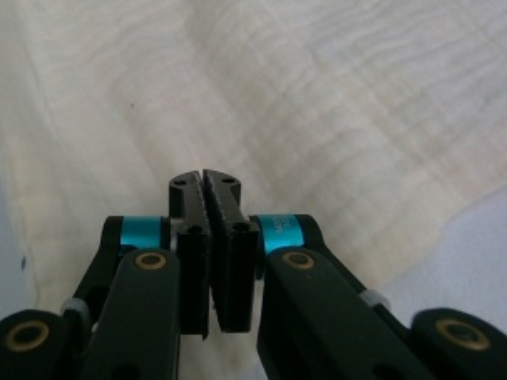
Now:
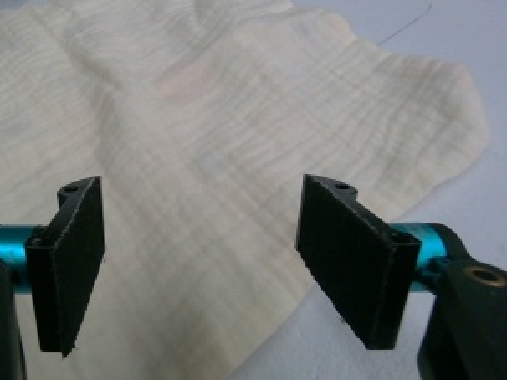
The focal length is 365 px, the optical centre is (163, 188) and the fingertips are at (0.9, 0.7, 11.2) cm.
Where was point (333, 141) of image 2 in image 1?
[490, 48]
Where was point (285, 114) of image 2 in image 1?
[429, 6]
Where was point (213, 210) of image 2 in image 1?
[330, 107]
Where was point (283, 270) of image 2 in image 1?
[420, 192]
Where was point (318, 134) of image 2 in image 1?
[470, 37]
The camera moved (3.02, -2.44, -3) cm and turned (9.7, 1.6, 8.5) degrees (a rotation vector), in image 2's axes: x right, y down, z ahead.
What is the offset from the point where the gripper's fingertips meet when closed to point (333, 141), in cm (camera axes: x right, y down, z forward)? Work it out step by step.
Same point in image 1: (490, 48)
Lens distortion: small
With the camera's turn undone = (490, 48) rotated by (-9.7, -1.6, -8.5) degrees = (437, 76)
Shift in x = 437 - 333 = 104 px
Pixels from centre = 437 - 163 = 274 px
Depth = (focal length * move right - pixels from centre * move ahead) / shift = (365 * 3.02 - 274 * (-3)) / 104 = (1102.3 - (-822)) / 104 = 1924.3 / 104 = 18.5 cm
Right of the camera = (x - centre x) * depth / focal length = (333 - 163) * 18.5 / 365 = 8.6 cm
Down from the camera = (y - centre y) * depth / focal length = (141 - 188) * 18.5 / 365 = -2.4 cm
From the fingertips = (right, down, depth) - fingertips = (8.6, -2.4, 18.5) - (0.9, 0.7, 11.2) = (7.7, -3.1, 7.3) cm
Would closing now pinch that exact spot? no
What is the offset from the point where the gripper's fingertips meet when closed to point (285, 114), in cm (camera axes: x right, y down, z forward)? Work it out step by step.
Same point in image 1: (429, 6)
Lens distortion: small
With the camera's turn undone = (429, 6) rotated by (-9.7, -1.6, -8.5) degrees = (373, 48)
Shift in x = 373 - 285 = 88 px
Pixels from centre = 373 - 163 = 210 px
Depth = (focal length * move right - pixels from centre * move ahead) / shift = (365 * 3.02 - 210 * (-3)) / 88 = (1102.3 - (-630)) / 88 = 1732.3 / 88 = 19.7 cm
Right of the camera = (x - centre x) * depth / focal length = (285 - 163) * 19.7 / 365 = 6.6 cm
Down from the camera = (y - centre y) * depth / focal length = (114 - 188) * 19.7 / 365 = -4.0 cm
From the fingertips = (right, down, depth) - fingertips = (6.6, -4.0, 19.7) - (0.9, 0.7, 11.2) = (5.7, -4.7, 8.5) cm
Would closing now pinch that exact spot? no
